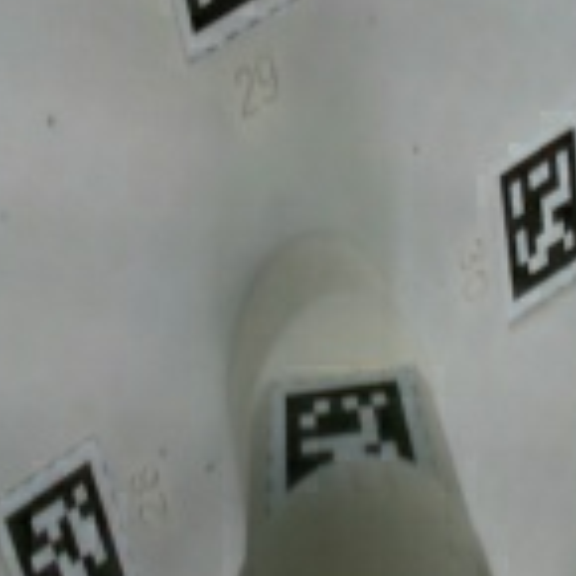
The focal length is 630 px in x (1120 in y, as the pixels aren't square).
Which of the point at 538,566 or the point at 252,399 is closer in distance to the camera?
the point at 252,399

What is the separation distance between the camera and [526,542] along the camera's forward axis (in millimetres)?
171

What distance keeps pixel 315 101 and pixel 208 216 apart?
0.092ft

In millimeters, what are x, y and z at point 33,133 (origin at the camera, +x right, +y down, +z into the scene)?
(-51, -18, 132)

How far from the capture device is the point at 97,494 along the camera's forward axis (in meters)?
0.15

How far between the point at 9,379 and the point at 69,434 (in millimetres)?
14

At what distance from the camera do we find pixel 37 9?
0.13 metres

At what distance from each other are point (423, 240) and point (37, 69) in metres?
0.09

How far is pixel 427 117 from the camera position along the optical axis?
146 millimetres

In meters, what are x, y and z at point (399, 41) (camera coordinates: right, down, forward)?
(0.025, -0.031, 0.142)

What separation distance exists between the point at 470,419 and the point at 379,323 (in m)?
0.03

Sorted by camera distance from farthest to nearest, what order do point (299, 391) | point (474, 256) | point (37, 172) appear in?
point (474, 256) > point (37, 172) > point (299, 391)

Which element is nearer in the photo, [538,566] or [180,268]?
[180,268]

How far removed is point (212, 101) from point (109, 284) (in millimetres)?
32

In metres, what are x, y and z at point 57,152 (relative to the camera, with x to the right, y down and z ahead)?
(-0.047, -0.016, 0.133)

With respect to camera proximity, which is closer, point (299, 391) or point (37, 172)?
point (299, 391)

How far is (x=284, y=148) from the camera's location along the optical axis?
14.2cm

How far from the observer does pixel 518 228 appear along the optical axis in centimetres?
15.5

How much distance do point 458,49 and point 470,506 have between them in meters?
0.07

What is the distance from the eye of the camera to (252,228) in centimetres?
14.3

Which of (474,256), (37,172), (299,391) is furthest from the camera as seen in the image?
(474,256)

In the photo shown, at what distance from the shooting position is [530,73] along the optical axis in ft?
0.49

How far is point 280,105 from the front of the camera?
0.14 meters
